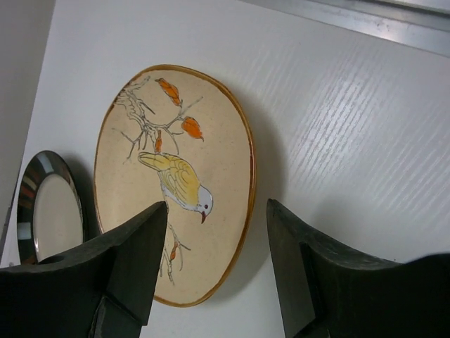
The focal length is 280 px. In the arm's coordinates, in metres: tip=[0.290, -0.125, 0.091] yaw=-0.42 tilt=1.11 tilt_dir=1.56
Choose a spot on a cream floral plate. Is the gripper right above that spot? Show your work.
Cream floral plate: pixel (176, 144)
Spot straight below the gripper: (254, 204)
Error right in the image ≈ -0.085 m
Error up in the image ≈ 0.052 m
Image right, in the arm's axes = (cos(yaw), sin(yaw)) = (cos(-0.42), sin(-0.42)) = (0.913, -0.408)
Image up, in the arm's axes = (-sin(yaw), cos(yaw)) = (0.408, 0.913)
Move = error right * image right + error up * image up = -0.085 * (0.913, -0.408) + 0.052 * (0.408, 0.913) = (-0.056, 0.082) m
Goal = tip + move = (0.290, -0.125) + (-0.056, 0.082) = (0.234, -0.043) m
Length of the move = sqrt((-0.056)^2 + 0.082^2) = 0.099 m
Lined up (within 0.02 m)? 0.099 >= 0.02, so no
